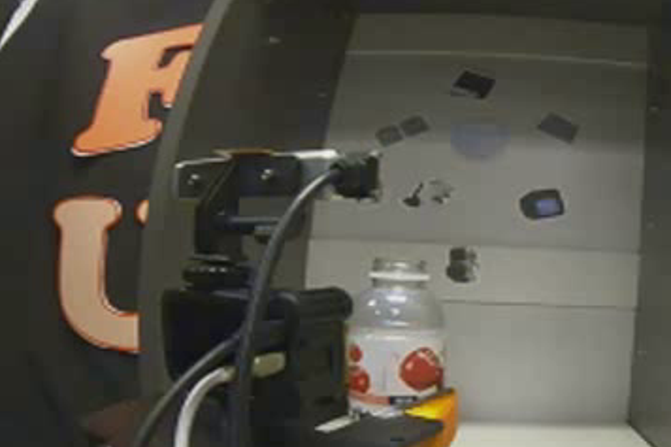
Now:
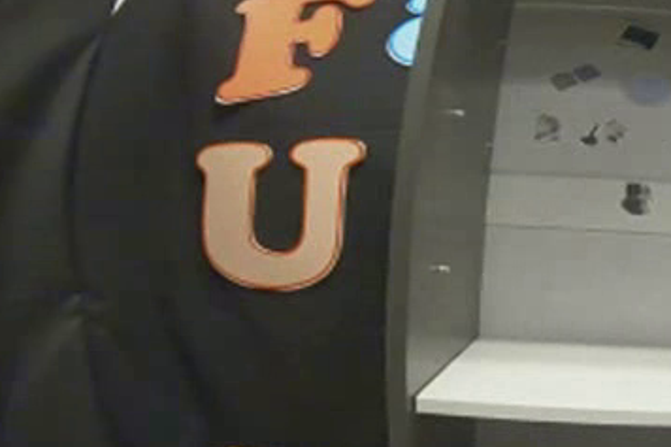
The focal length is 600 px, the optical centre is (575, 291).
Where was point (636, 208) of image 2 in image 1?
[460, 275]
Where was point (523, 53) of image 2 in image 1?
[350, 105]
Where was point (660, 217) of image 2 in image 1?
[487, 285]
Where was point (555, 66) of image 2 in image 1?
[381, 119]
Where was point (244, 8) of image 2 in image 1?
[110, 52]
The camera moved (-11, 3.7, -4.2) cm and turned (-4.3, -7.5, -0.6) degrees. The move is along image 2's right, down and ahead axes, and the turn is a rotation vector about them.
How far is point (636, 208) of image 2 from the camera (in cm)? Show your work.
In image 1: (460, 275)
Lens distortion: too large to triangulate
Depth by eye ≈ 68.8 cm
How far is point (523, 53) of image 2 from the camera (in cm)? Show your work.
In image 1: (350, 105)
Lens distortion: too large to triangulate
Depth by eye ≈ 67.4 cm
